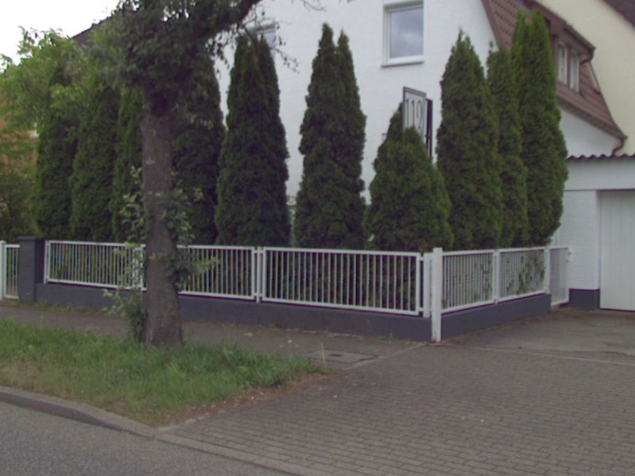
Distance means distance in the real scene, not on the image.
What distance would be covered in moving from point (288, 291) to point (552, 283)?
5.06 m

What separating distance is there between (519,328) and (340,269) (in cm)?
268

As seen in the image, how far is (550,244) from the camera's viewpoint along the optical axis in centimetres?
1349

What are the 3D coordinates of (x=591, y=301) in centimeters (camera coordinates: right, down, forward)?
(482, 108, 1434)

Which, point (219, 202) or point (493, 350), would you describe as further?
point (219, 202)

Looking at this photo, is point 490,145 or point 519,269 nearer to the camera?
point 490,145

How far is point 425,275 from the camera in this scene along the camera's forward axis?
969cm

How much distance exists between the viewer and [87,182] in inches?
528

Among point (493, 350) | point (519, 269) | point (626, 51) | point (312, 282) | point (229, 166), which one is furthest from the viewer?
point (626, 51)

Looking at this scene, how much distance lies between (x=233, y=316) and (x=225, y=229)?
50.0 inches

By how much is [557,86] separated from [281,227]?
5.06 metres

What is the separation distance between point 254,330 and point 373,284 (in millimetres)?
1783

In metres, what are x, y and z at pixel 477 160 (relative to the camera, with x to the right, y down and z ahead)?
(2.20, -1.05, 11.01)

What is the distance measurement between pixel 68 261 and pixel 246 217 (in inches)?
181

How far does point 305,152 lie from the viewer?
1084 cm

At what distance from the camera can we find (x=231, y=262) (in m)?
11.6

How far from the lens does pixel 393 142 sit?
9.97 meters

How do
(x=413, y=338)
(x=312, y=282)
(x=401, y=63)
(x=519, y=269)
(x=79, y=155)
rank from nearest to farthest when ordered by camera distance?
(x=413, y=338) < (x=312, y=282) < (x=519, y=269) < (x=79, y=155) < (x=401, y=63)

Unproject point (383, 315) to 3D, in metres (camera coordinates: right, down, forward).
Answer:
(0.81, 0.93, 9.89)

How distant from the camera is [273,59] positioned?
1192 centimetres

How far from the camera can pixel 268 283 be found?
1133 centimetres

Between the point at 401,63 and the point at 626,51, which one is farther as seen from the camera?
the point at 626,51

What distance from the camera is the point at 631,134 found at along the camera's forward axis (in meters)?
24.0
